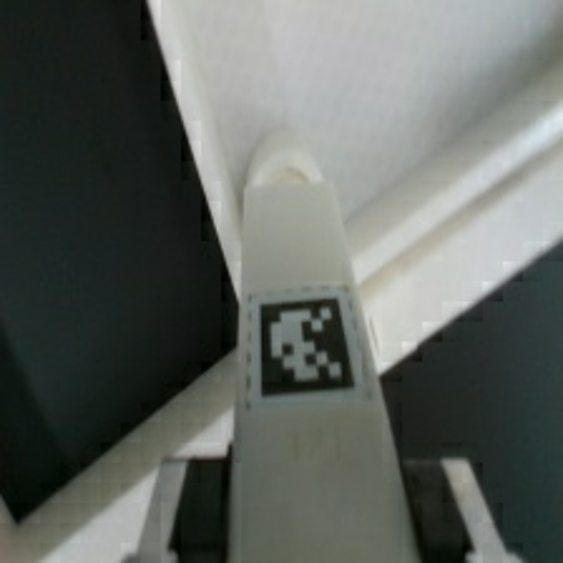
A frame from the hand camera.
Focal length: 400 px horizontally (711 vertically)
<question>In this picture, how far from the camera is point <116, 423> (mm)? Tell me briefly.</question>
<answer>Maybe 196 mm.</answer>
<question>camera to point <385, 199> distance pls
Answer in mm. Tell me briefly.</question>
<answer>180 mm.</answer>
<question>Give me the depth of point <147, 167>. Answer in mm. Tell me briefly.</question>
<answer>171 mm.</answer>
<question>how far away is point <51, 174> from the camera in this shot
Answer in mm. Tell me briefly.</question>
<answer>About 169 mm from the camera.</answer>
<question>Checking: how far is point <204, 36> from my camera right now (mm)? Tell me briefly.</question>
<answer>Looks like 161 mm.</answer>
